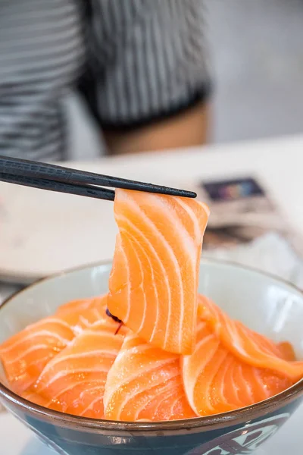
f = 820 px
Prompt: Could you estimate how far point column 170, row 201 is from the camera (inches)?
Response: 15.8 in

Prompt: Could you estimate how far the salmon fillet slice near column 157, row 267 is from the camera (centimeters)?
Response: 40.3 cm

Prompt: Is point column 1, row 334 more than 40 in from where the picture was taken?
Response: no

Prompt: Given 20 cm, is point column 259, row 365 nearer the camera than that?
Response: no

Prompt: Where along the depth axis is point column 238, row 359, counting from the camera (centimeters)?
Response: 41.3 cm

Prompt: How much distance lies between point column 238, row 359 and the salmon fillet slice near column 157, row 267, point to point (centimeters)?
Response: 6.3 cm

